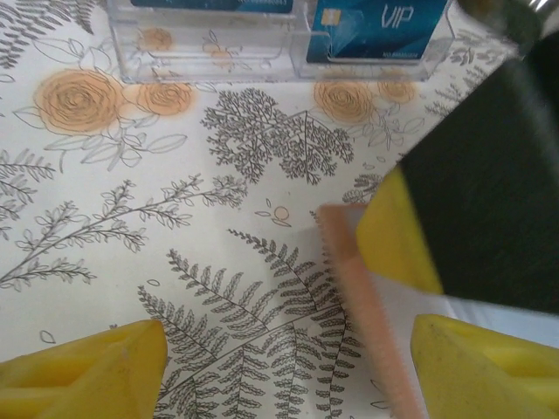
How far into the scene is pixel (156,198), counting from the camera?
0.161 meters
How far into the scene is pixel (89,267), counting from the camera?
0.143 meters
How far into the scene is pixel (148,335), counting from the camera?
0.084 meters
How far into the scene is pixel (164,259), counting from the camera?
0.152 meters
